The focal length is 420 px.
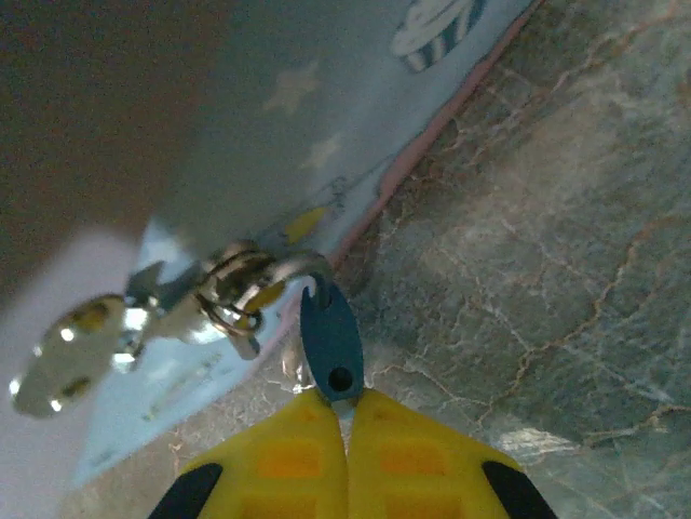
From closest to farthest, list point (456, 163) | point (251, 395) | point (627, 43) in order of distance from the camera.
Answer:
point (627, 43)
point (456, 163)
point (251, 395)

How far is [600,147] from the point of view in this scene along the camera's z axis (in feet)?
0.224

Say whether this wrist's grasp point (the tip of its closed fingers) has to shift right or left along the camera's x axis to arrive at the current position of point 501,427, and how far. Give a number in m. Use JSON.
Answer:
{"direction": "right", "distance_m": 0.033}

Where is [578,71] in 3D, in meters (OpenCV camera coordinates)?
(0.037, -0.030, 0.067)

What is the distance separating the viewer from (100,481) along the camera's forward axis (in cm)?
28.1

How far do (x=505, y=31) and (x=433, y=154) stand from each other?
0.080 ft

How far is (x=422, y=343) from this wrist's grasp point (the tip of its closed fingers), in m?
0.023

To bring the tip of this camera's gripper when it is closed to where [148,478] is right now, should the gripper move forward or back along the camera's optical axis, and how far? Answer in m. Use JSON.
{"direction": "forward", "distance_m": 0.135}

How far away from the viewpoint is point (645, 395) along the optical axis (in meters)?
0.074

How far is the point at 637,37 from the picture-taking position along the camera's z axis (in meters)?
0.062

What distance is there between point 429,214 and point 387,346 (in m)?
0.036

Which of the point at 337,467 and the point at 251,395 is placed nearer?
the point at 337,467

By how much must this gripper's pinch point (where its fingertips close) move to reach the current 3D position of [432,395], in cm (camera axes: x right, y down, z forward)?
(1.9, -0.2, 0.8)

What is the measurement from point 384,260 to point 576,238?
0.133 ft

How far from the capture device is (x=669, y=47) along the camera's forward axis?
60 mm

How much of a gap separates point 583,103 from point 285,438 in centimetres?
7.4

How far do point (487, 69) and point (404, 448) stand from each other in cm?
6.8

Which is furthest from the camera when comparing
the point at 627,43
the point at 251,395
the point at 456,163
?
the point at 251,395

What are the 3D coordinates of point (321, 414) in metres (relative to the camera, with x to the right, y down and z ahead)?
(-0.005, 0.030, 0.080)

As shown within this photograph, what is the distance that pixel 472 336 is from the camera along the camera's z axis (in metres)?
0.091

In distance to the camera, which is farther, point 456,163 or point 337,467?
point 456,163

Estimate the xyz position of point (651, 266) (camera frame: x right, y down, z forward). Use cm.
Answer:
(4.9, 0.2, 6.8)

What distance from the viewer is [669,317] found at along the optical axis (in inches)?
2.71

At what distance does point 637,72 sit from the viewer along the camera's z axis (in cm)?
6.3

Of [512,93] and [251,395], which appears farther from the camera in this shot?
[251,395]

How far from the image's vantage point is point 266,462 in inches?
2.65
